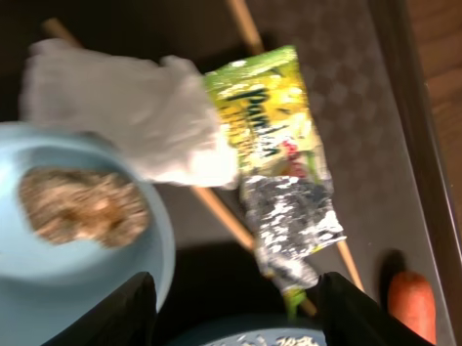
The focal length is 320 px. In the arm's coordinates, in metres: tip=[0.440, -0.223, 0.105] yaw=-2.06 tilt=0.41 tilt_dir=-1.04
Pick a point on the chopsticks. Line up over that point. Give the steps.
Chopsticks: pixel (221, 215)
Spot straight below the gripper: (198, 211)
Gap right in the image ≈ 0.013 m
Gap up in the image ≈ -0.002 m
Image right, in the arm's axes = (cos(yaw), sin(yaw)) = (cos(-2.06), sin(-2.06)) = (-0.470, -0.883)
Image up, in the arm's axes = (-sin(yaw), cos(yaw)) = (0.883, -0.470)
Move = gap right · image right + gap up · image up = 0.013 · (-0.470, -0.883) + (-0.002) · (0.883, -0.470) = (-0.008, -0.011) m
New position = tip + move = (0.440, -0.223) + (-0.008, -0.011) = (0.432, -0.234) m
Length of the move = √((-0.008)² + (-0.011)²) = 0.014 m
Lined up before moving (within 0.02 m)? 0.014 < 0.02, so yes
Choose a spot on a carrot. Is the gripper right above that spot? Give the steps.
Carrot: pixel (411, 305)
Spot straight below the gripper: (198, 211)
Gap right in the image ≈ 0.143 m
Gap up in the image ≈ -0.067 m
Image right, in the arm's axes = (cos(yaw), sin(yaw)) = (cos(-2.06), sin(-2.06)) = (-0.470, -0.883)
Image up, in the arm's axes = (-sin(yaw), cos(yaw)) = (0.883, -0.470)
Move = gap right · image right + gap up · image up = 0.143 · (-0.470, -0.883) + (-0.067) · (0.883, -0.470) = (-0.126, -0.095) m
New position = tip + move = (0.440, -0.223) + (-0.126, -0.095) = (0.314, -0.318) m
Length of the move = √((-0.126)² + (-0.095)²) = 0.158 m
Lined up (within 0.02 m)? 0.158 ≥ 0.02, so no
